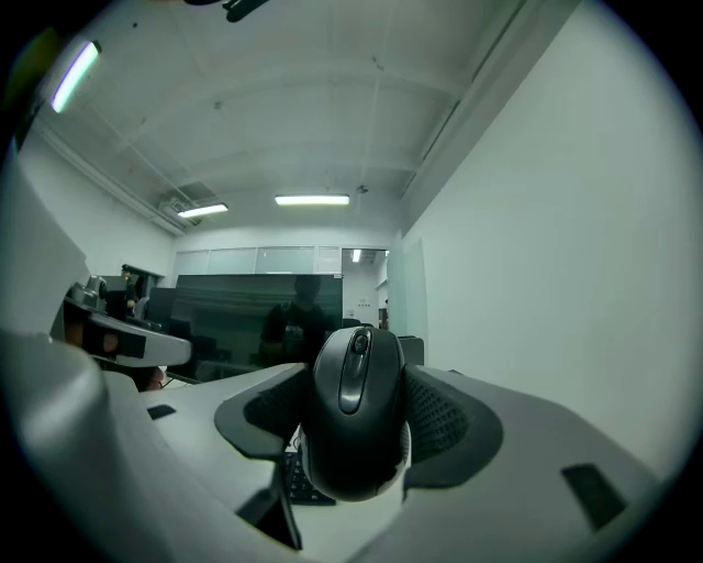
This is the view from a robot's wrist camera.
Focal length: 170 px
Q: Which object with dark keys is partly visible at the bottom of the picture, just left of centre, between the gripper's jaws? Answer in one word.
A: Keyboard
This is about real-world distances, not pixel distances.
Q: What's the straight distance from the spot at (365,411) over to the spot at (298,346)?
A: 0.429 m
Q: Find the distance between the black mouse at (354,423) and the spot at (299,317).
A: 0.435 m
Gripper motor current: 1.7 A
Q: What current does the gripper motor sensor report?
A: The gripper motor current is 1.7 A.
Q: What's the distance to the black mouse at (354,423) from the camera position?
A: 0.078 m
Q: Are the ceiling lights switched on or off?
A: The ceiling lights are switched on.
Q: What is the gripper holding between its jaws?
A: The gripper is holding a black computer mouse.
